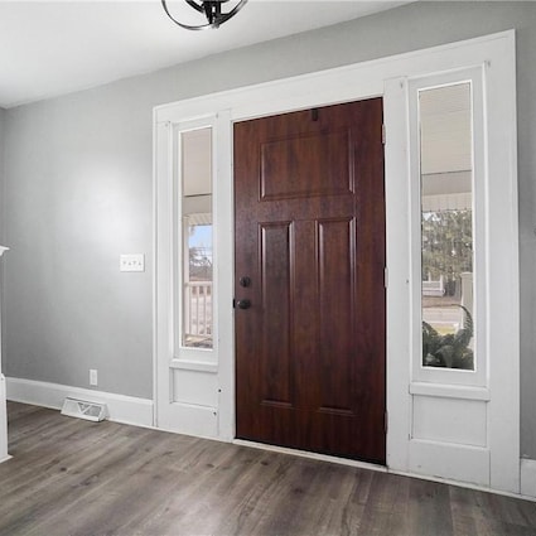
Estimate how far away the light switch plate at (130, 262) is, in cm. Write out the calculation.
Edge pixels: (119, 262), (144, 262)
Physical span ≈ 18.8 cm
Span in the image = 144 − 119 = 25 px
Focal length ≈ 420 px
Distance = focal length × physical span ÷ span in the image = 420 × 18.8 ÷ 25 = 315.8 cm
